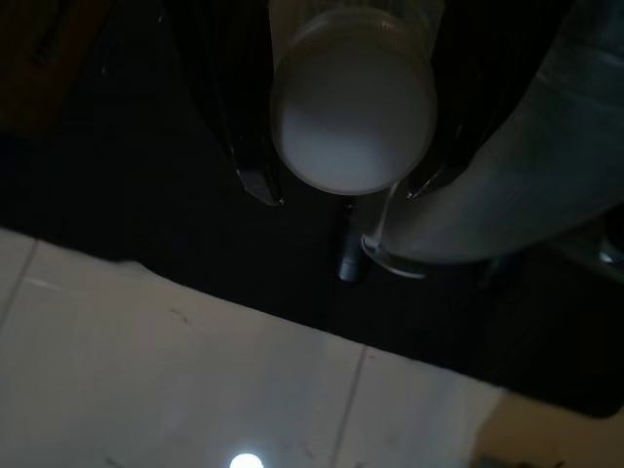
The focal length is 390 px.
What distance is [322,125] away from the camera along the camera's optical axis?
80mm

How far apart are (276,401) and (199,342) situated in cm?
13.8

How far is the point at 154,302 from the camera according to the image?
0.541m

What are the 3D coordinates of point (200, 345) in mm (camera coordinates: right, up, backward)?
(-158, -148, -543)

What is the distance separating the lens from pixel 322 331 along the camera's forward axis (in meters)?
0.575

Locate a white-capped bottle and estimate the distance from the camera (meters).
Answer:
[353,108], 0.077 meters

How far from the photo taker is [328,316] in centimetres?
57.9

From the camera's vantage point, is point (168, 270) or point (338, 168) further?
point (168, 270)

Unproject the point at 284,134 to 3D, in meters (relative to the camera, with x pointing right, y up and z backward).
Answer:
(-0.006, 0.023, -0.083)

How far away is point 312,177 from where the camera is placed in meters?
0.090

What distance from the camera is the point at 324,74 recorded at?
0.074 meters

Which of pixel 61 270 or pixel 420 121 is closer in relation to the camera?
pixel 420 121

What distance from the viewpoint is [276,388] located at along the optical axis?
554 mm

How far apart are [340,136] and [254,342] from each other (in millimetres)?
513

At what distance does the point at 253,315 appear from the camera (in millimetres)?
559

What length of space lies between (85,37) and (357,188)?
60.0cm

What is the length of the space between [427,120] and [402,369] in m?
0.572

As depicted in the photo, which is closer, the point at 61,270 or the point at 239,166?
the point at 239,166
